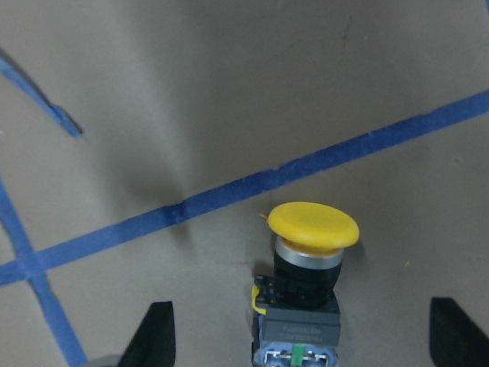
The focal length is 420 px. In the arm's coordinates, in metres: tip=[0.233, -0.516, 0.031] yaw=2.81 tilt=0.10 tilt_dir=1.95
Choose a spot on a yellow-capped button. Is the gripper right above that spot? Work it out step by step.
Yellow-capped button: pixel (316, 225)
Spot straight below the gripper: (296, 302)
Offset right in the picture: about 0.007 m
Offset up in the picture: about 0.031 m
Picture right, in the arm's axes = (cos(yaw), sin(yaw)) = (cos(2.81), sin(2.81)) = (-0.946, 0.326)
Picture up, in the arm's axes = (-sin(yaw), cos(yaw)) = (-0.326, -0.946)
Move = offset right * picture right + offset up * picture up = 0.007 * (-0.946, 0.326) + 0.031 * (-0.326, -0.946) = (-0.017, -0.027) m
New position = tip + move = (0.233, -0.516) + (-0.017, -0.027) = (0.216, -0.543) m
Length of the move = sqrt((-0.017)^2 + (-0.027)^2) = 0.032 m
Lined up (within 0.02 m)? 0.032 >= 0.02, so no
